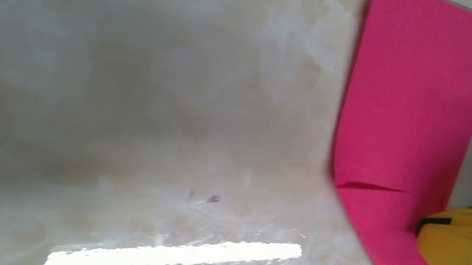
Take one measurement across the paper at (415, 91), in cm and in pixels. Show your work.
Physical size: about 13.6 cm
Endpoints: (366, 248), (444, 2)
Size in the image = sqrt((444 - 366)^2 + (248 - 2)^2) = 258 px
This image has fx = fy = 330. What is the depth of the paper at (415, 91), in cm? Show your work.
Distance from the camera = focal length * physical size / size in the image = 330 * 13.6 / 258 = 17.4 cm
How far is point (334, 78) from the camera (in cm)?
15.5
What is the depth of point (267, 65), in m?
0.14
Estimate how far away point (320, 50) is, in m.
0.15
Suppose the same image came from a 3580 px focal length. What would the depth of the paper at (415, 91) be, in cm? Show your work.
Distance from the camera = focal length * physical size / size in the image = 3580 * 13.6 / 258 = 188.7 cm
